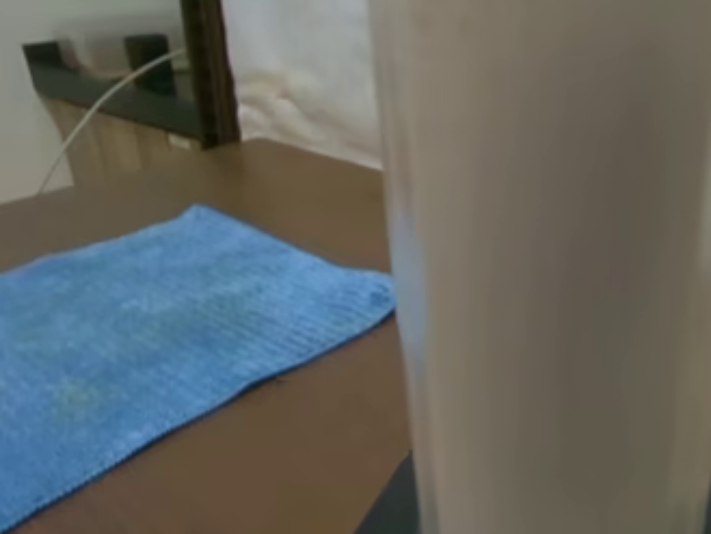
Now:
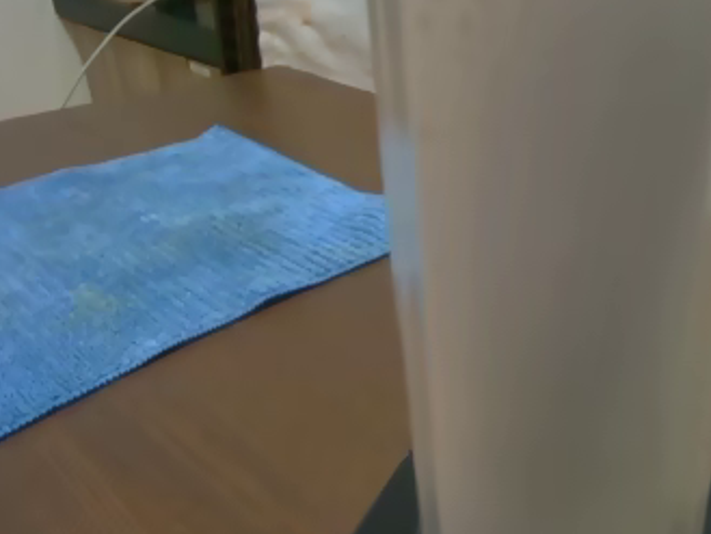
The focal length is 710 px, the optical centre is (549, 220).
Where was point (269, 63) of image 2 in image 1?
[248, 136]
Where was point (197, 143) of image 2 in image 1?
[178, 224]
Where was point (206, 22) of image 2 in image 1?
[185, 96]
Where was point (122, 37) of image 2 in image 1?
[102, 113]
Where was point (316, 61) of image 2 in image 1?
[295, 133]
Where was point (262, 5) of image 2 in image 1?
[240, 80]
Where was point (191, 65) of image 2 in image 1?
[171, 139]
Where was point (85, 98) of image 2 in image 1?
[66, 180]
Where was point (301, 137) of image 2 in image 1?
[281, 212]
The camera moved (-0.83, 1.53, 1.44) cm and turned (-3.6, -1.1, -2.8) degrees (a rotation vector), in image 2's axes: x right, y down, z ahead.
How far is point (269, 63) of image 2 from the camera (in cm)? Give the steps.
Match in image 1: (248, 136)
Lens distortion: small
Corrected for the turn = (248, 136) rotated by (3.6, 1.1, 2.8) degrees = (267, 77)
Parallax in y = 77 - 63 = 14 px
Pixels from centre = 77 - 220 = -143 px
Depth = (focal length · move down - pixels from centre · move ahead) / parallax = (710 · 1.53 - (-143) · 1.44) / 14 = (1086.3 - (-205.92)) / 14 = 1292.22 / 14 = 92.3 cm
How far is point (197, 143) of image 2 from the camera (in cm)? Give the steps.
Match in image 1: (178, 224)
Lens distortion: small
Corrected for the turn = (178, 224) rotated by (3.6, 1.1, 2.8) degrees = (196, 162)
Parallax in y = 162 - 143 = 19 px
Pixels from centre = 162 - 220 = -58 px
Depth = (focal length · move down - pixels from centre · move ahead) / parallax = (710 · 1.53 - (-58) · 1.44) / 19 = (1086.3 - (-83.52)) / 19 = 1169.82 / 19 = 61.6 cm
